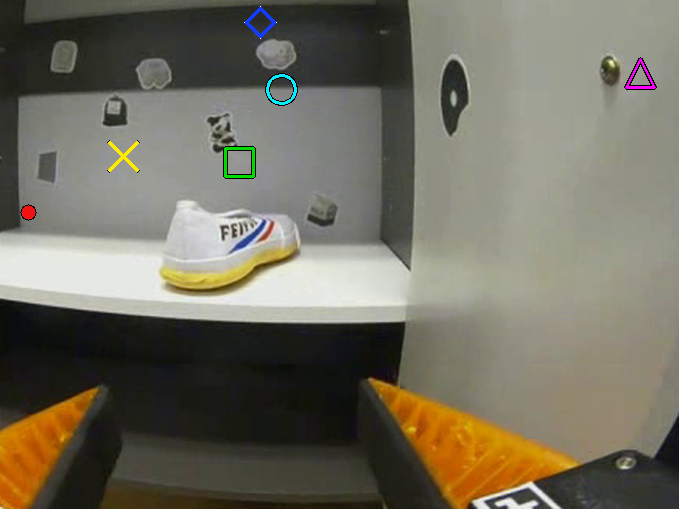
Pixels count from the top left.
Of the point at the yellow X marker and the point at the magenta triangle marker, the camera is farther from the point at the yellow X marker.
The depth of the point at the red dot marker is 62cm.
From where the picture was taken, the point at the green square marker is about 63cm away.
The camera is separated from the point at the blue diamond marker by 58cm.
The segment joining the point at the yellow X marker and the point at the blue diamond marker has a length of 28cm.
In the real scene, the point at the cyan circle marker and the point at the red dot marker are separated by 42cm, point to point.
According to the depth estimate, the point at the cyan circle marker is 61cm from the camera.
